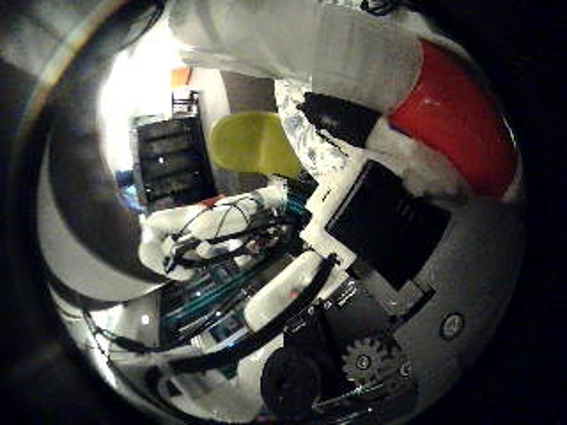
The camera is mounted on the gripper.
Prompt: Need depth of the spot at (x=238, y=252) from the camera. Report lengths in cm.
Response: ~39.8 centimeters

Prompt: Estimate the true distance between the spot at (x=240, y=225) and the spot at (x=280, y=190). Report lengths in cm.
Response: ~29.7 centimeters

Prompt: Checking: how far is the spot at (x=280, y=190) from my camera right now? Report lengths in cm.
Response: ~65.7 centimeters

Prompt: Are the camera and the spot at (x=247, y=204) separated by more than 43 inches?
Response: no

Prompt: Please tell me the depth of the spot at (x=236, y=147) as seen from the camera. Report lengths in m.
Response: ~0.894 meters

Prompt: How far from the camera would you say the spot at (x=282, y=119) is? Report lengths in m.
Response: ~0.450 meters

